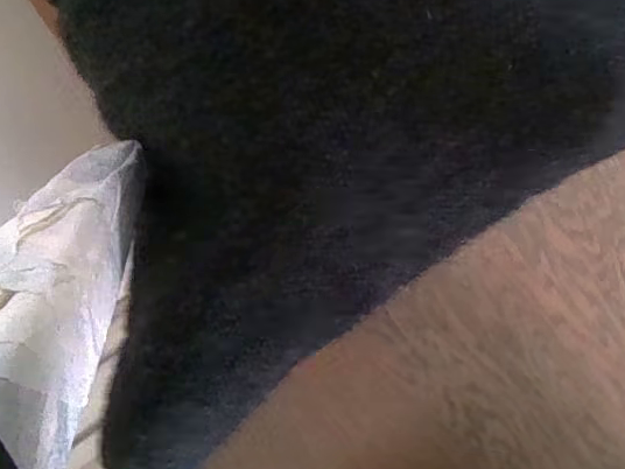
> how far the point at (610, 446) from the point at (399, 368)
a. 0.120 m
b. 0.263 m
b
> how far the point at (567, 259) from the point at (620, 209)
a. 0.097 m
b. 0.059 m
a
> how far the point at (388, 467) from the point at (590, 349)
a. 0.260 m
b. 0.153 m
a
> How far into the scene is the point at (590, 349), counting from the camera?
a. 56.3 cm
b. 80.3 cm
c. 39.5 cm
b
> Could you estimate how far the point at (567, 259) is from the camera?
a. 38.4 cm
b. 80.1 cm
b
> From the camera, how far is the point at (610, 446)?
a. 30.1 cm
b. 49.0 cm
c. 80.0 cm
c
